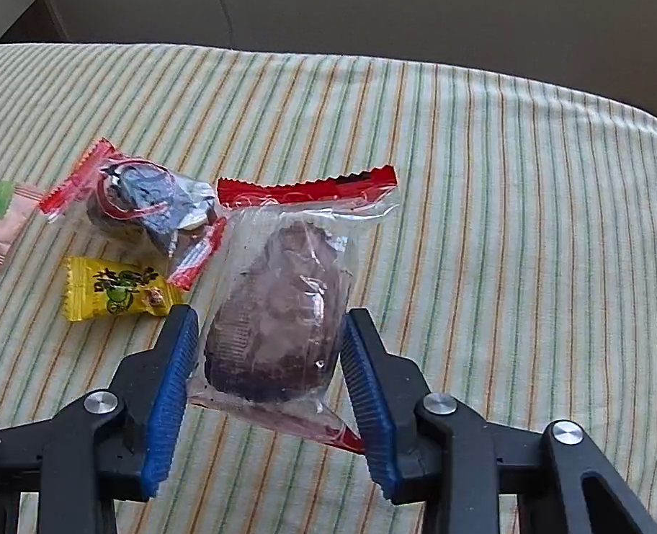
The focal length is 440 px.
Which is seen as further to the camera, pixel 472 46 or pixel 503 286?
pixel 472 46

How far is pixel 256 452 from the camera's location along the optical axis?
0.483 ft

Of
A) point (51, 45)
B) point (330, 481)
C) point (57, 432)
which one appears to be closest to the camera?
point (57, 432)

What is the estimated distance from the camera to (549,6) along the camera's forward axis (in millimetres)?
466

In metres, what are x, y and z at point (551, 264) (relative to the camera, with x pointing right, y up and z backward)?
(0.099, -0.002, -0.180)

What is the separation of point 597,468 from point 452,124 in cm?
18.2

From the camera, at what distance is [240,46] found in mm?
596

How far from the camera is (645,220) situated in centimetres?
19.0

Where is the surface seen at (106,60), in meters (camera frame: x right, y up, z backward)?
(-0.136, 0.127, -0.229)

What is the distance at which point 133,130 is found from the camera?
0.206m

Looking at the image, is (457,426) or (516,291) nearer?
(457,426)

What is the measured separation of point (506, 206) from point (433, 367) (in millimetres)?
82

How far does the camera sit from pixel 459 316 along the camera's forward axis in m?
0.170

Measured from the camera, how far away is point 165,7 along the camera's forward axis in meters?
0.545

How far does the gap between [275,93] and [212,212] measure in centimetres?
8.8

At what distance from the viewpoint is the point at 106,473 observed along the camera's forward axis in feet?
0.208

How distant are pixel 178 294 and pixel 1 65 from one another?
0.238 meters

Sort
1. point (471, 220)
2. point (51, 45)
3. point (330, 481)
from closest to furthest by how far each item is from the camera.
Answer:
point (330, 481) → point (471, 220) → point (51, 45)

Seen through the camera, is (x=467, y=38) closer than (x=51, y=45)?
No

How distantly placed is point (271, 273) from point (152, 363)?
0.108 ft

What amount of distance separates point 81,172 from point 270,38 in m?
0.498

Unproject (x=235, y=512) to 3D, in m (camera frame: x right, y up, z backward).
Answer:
(-0.029, -0.087, -0.137)

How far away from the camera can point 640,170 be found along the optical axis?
20.2 cm
